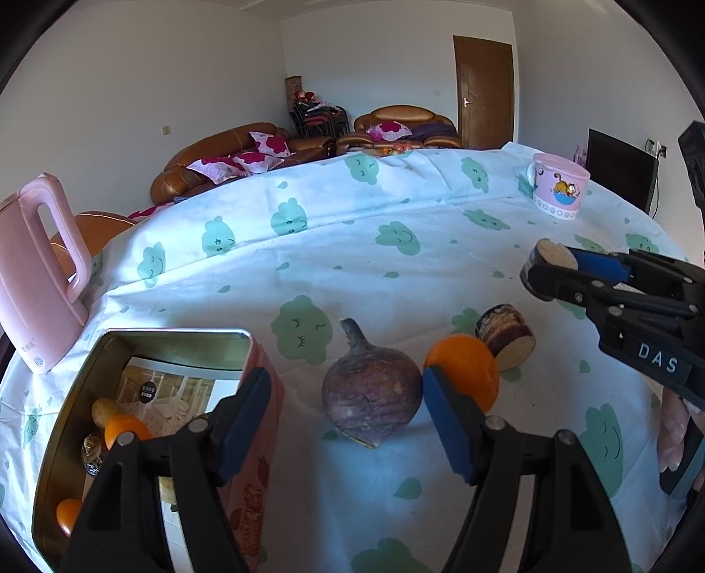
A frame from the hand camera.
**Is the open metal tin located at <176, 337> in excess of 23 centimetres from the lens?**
nope

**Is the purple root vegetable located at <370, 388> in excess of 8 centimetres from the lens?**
yep

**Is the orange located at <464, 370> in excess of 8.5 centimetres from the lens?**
yep

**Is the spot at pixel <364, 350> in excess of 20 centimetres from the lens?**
nope

